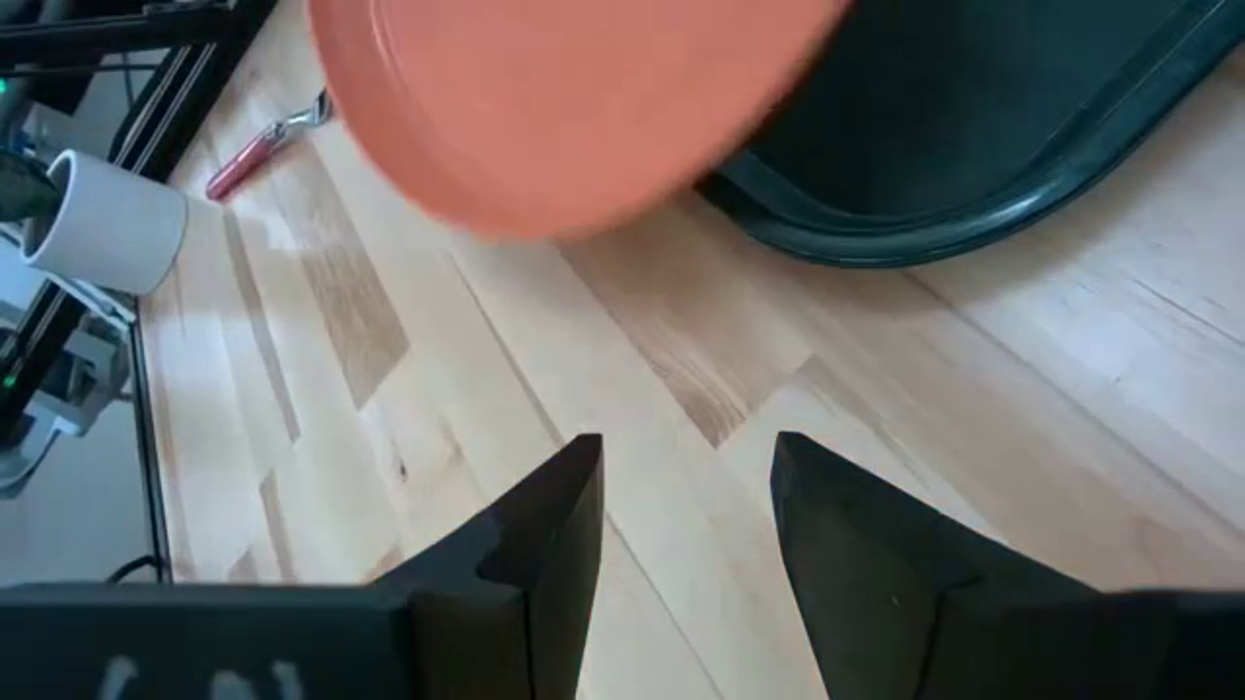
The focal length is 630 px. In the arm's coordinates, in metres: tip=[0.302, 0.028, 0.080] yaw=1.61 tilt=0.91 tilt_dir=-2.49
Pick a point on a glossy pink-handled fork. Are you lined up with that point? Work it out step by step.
Glossy pink-handled fork: pixel (304, 119)
Going straight down, the gripper lands at: (853, 504)
Offset right in the picture: about -0.330 m
Offset up in the picture: about 0.275 m
Picture right, in the arm's axes = (cos(yaw), sin(yaw)) = (cos(1.61), sin(1.61)) = (-0.039, 0.999)
Picture up, in the arm's axes = (-sin(yaw), cos(yaw)) = (-0.999, -0.039)
Move = offset right * picture right + offset up * picture up = -0.330 * (-0.039, 0.999) + 0.275 * (-0.999, -0.039) = (-0.262, -0.340) m
New position = tip + move = (0.302, 0.028) + (-0.262, -0.340) = (0.040, -0.312) m
Distance to move = sqrt((-0.262)^2 + (-0.340)^2) = 0.429 m
Lined up (within 0.02 m)? 0.429 >= 0.02, so no
